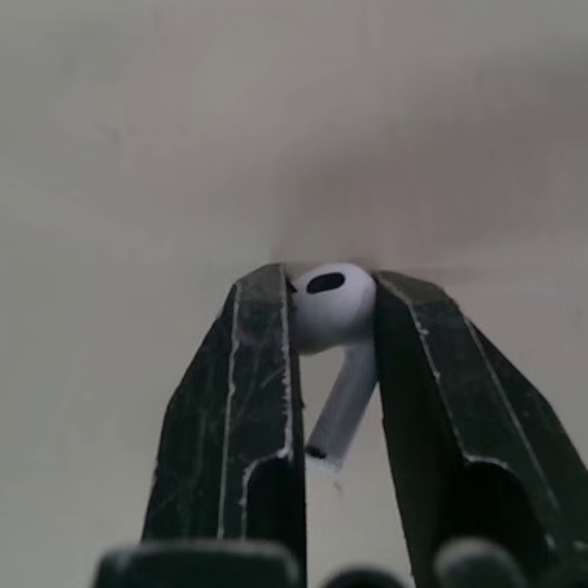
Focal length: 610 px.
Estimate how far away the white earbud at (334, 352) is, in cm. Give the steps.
Real size ≈ 3.1 cm
Edges: (333, 265), (336, 469)
Apparent size = √((336 - 333)² + (469 - 265)²) = 204 px
Distance = focal length × real size / apparent size = 610 × 3.1 / 204 = 9.3 cm
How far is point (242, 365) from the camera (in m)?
0.07
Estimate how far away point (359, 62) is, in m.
0.10
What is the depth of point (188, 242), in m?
0.11
